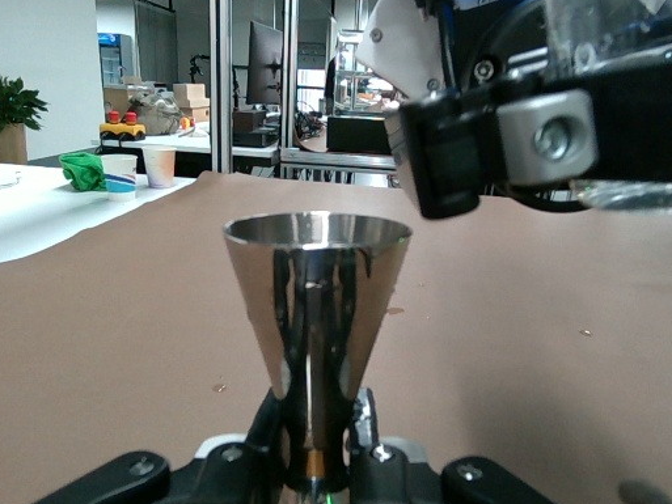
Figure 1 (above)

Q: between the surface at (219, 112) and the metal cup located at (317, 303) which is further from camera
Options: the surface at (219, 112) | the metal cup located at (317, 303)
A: the surface at (219, 112)
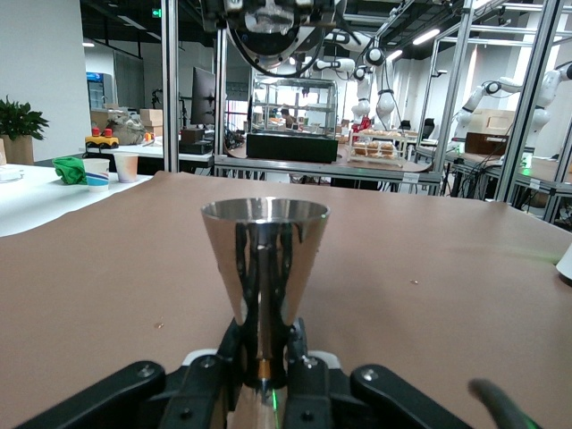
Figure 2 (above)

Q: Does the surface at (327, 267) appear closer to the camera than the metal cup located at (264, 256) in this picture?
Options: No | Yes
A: No
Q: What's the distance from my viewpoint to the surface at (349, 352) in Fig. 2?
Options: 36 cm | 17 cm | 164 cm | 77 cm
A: 36 cm
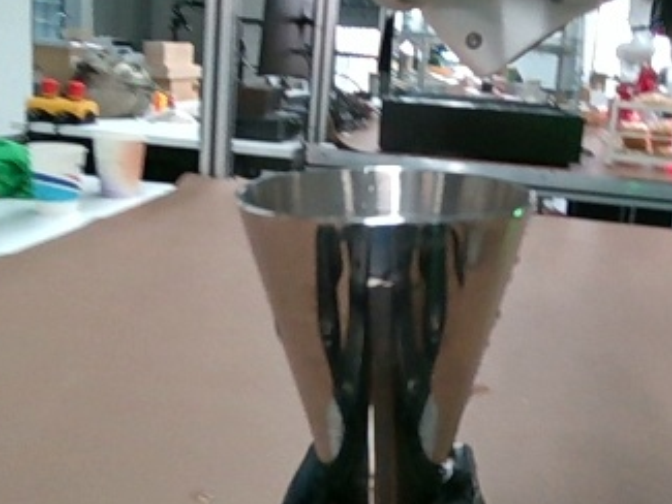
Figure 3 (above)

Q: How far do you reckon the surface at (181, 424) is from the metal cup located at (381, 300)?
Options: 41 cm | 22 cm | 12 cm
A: 41 cm
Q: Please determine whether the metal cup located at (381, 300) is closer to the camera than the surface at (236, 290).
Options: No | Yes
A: Yes
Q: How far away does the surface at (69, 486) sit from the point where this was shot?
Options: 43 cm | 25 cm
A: 43 cm
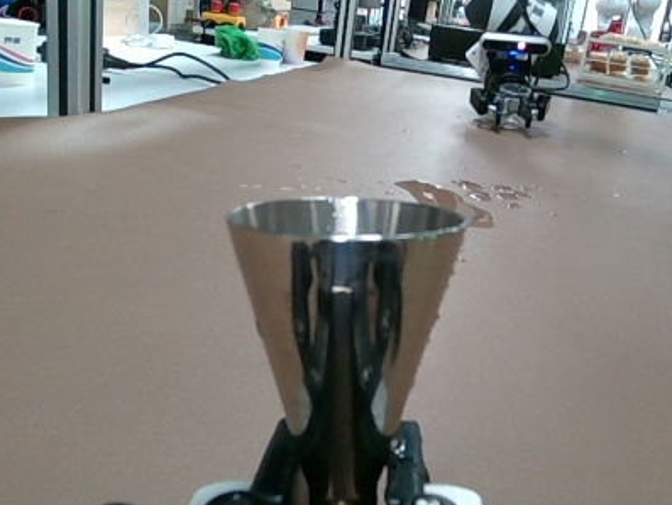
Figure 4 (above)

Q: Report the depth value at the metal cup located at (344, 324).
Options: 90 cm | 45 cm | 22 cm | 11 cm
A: 11 cm
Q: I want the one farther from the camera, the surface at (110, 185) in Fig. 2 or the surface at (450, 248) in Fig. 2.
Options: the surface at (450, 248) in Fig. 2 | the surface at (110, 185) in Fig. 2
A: the surface at (110, 185) in Fig. 2
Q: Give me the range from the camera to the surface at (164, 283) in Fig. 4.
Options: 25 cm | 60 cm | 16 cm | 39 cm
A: 39 cm
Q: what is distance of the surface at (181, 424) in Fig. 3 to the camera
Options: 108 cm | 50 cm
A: 50 cm
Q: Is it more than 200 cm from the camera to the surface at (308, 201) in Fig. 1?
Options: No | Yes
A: No
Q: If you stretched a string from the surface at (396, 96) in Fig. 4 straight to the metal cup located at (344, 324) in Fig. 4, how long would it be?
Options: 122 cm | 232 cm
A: 122 cm
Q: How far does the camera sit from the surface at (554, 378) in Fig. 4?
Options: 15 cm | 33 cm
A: 33 cm
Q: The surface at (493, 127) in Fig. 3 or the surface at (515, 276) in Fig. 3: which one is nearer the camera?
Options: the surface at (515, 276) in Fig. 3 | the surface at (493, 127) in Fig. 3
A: the surface at (515, 276) in Fig. 3
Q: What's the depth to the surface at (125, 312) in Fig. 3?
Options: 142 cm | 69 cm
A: 69 cm
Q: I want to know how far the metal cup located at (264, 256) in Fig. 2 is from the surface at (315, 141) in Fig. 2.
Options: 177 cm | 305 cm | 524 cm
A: 177 cm
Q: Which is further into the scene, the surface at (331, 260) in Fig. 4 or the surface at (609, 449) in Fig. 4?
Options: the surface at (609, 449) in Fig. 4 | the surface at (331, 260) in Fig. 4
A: the surface at (609, 449) in Fig. 4
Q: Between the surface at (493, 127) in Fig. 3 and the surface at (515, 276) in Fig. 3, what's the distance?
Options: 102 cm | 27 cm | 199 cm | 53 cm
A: 102 cm
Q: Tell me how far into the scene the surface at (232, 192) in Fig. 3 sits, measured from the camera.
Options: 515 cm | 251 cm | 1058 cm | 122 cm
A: 122 cm
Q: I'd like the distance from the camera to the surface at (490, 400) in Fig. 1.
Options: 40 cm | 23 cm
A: 40 cm
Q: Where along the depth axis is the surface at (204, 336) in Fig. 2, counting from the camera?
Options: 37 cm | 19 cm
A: 37 cm
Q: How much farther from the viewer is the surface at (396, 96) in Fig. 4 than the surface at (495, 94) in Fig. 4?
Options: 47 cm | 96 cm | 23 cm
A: 23 cm
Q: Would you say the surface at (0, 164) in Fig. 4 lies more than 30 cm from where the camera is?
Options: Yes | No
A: Yes
